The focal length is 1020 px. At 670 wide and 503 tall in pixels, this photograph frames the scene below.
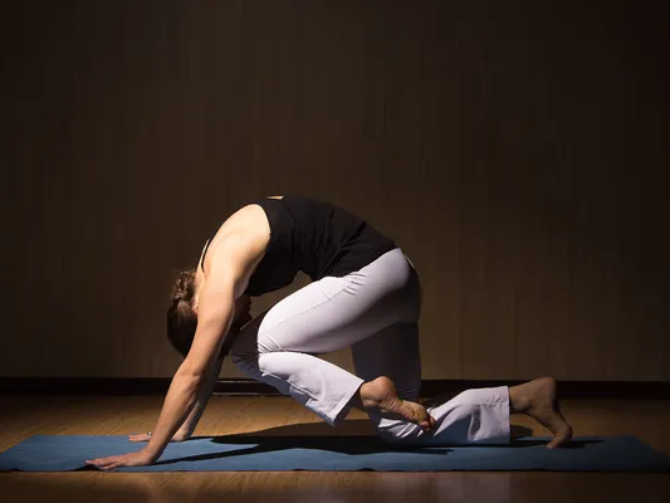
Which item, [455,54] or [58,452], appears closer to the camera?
[58,452]

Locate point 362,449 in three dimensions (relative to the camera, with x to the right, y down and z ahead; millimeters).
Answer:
(86, 617, 3190)

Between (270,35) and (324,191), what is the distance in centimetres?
79

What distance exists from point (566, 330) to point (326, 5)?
6.24 feet

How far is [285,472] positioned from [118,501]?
518mm

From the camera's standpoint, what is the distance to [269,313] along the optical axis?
307 centimetres

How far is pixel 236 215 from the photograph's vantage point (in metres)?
3.05

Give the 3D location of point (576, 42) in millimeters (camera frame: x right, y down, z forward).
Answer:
(1135, -984, 4817)

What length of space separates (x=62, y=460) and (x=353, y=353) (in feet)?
3.10

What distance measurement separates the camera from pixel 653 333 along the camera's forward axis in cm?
481

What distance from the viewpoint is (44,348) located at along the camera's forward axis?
4.93m

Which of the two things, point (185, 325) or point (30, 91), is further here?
point (30, 91)

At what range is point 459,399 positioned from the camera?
3.11 metres

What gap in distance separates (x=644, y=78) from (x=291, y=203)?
8.00ft

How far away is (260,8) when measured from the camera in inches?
191

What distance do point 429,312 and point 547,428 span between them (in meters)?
1.53

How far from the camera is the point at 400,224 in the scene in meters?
4.85

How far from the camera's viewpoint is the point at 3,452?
126 inches

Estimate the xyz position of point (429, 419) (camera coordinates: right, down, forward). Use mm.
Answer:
(274, 488, 2976)

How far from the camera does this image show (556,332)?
4.81m
